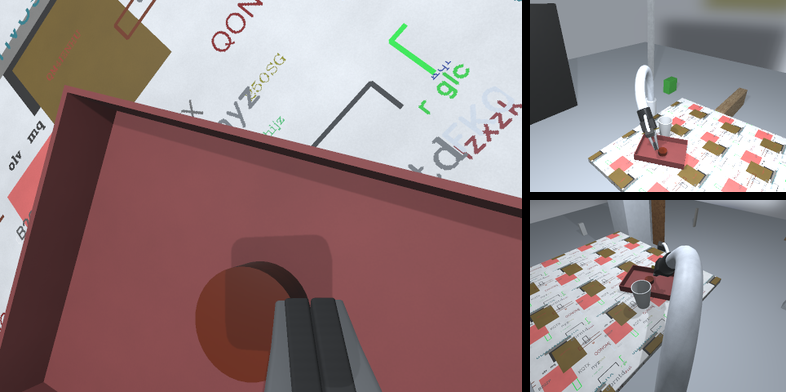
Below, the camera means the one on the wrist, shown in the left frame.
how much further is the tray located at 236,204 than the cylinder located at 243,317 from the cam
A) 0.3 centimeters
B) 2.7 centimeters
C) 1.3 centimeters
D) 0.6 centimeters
B) 2.7 centimeters
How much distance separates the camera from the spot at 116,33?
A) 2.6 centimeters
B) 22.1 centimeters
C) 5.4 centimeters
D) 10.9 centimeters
B) 22.1 centimeters
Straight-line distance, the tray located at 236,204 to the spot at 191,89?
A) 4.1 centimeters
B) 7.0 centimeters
B) 7.0 centimeters
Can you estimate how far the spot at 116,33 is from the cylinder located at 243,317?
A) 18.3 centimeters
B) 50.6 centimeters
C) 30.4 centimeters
A) 18.3 centimeters
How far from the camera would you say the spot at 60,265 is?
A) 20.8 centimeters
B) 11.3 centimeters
A) 20.8 centimeters
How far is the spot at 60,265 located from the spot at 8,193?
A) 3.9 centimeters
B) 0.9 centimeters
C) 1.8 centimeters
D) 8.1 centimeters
D) 8.1 centimeters
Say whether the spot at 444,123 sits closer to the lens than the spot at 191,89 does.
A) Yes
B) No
A) Yes
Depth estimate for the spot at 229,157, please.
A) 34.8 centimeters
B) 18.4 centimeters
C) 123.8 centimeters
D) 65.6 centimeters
B) 18.4 centimeters
